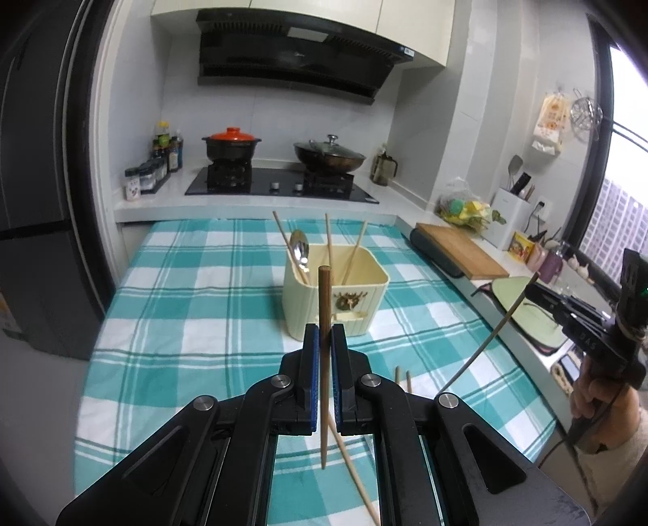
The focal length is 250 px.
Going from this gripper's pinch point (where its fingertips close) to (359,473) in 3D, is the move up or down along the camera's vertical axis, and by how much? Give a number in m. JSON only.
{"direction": "down", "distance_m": 0.234}

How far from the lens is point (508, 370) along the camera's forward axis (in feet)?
1.358

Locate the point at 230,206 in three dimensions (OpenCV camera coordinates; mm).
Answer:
(-286, -191, 732)

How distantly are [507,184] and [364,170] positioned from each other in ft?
2.699

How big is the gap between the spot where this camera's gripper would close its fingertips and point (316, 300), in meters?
0.241

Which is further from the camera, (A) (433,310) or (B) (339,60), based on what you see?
(B) (339,60)

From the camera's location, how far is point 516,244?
83.2cm

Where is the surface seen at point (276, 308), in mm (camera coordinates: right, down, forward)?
(-89, 80, 484)

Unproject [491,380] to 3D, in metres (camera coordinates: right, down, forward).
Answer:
(0.351, 0.234, 0.390)

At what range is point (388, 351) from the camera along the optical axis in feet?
1.432

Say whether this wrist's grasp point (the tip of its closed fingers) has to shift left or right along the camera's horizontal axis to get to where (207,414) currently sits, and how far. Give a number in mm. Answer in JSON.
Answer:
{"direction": "left", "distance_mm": 33}

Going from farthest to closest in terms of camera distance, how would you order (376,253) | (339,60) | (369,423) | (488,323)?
(339,60), (376,253), (488,323), (369,423)

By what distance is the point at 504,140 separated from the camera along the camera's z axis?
0.764m

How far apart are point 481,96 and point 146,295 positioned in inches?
56.31

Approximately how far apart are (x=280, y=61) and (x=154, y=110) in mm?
608

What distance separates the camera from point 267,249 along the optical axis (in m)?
0.655

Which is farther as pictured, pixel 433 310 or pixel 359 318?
pixel 433 310

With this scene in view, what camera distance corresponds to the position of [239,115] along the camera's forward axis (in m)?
1.033

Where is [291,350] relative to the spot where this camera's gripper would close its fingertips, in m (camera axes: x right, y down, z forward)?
(-0.051, 0.105, 0.275)

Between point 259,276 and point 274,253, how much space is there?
0.365 ft

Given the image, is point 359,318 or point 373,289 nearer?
point 373,289

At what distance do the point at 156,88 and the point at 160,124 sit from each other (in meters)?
0.187

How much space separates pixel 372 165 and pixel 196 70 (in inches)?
44.63

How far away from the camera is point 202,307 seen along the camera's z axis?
44.1cm

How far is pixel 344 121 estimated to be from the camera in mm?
1194

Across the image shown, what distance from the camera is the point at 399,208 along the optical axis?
1004 mm

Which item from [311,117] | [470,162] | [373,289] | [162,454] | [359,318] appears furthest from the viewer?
[311,117]
